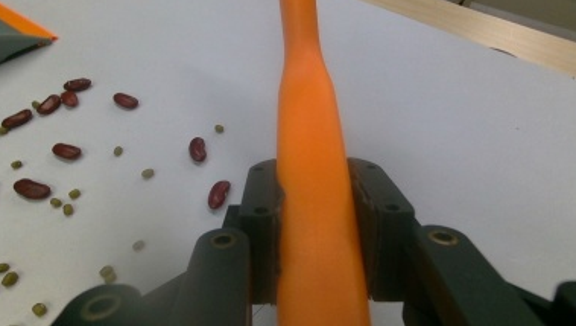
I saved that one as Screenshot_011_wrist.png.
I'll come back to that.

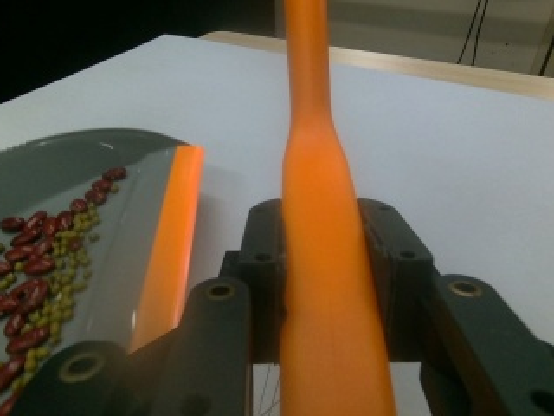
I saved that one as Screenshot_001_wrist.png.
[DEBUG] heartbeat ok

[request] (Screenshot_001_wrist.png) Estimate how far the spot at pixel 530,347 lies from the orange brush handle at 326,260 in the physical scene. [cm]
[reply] Looks like 4.4 cm.
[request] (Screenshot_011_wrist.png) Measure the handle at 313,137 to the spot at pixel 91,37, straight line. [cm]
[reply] That's roughly 23.3 cm.
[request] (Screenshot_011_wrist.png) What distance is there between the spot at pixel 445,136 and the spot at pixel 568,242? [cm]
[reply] Around 8.1 cm.
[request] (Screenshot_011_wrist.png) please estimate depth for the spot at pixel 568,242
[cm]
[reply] Maybe 16.8 cm.
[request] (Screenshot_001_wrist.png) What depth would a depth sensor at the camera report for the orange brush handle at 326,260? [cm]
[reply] It's roughly 8.9 cm from the lens.
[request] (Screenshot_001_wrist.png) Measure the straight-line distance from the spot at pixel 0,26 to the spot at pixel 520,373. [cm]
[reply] roughly 93.4 cm
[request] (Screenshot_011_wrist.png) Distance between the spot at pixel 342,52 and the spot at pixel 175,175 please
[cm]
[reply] That's roughly 15.5 cm.
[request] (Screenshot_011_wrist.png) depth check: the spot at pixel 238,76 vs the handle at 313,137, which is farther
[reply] The spot at pixel 238,76 sits farther back.
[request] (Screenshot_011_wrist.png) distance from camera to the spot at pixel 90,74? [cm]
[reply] Maybe 21.7 cm.
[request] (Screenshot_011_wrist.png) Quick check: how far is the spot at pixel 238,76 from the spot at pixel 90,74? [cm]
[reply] Looks like 9.8 cm.
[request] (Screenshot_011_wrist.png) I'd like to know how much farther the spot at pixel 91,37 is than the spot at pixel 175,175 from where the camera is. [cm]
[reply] 6.7 cm farther.
